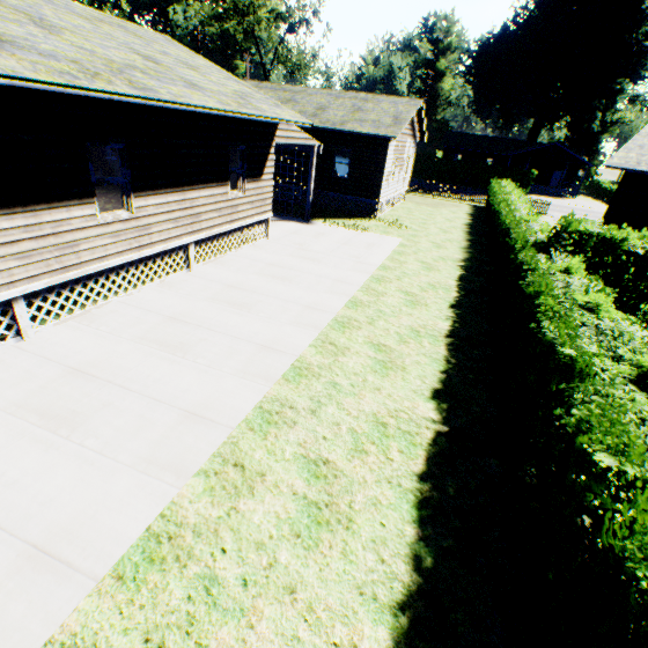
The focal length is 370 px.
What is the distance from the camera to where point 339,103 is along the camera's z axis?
2327cm

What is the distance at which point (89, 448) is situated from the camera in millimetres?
5290

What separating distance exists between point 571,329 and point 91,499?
7079mm

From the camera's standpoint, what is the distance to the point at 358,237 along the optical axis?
1806cm

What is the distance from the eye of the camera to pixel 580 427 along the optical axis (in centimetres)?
409

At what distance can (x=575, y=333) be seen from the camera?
5.62 m

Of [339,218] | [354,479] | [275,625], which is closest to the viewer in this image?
[275,625]

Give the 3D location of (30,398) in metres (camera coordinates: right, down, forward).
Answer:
(-4.75, 1.22, 6.04)

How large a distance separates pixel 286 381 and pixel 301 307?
3465 mm

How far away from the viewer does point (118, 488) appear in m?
4.77

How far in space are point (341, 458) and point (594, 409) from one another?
3.35 m

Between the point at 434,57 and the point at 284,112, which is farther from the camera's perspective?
the point at 434,57

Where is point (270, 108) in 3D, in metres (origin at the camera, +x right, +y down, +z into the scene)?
(-1.77, -7.13, 12.51)

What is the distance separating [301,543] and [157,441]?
2.64m

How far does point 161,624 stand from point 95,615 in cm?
65

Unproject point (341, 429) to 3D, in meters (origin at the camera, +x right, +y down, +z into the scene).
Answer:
(0.31, 1.79, 6.19)

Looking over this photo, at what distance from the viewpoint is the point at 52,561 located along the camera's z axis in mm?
3926

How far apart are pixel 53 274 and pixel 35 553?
5578 mm

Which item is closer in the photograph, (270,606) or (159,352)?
(270,606)

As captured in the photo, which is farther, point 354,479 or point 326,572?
point 354,479

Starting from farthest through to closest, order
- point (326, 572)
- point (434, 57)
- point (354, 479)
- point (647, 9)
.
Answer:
1. point (434, 57)
2. point (647, 9)
3. point (354, 479)
4. point (326, 572)

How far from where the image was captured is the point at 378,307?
1093 cm

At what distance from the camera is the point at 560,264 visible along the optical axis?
878cm
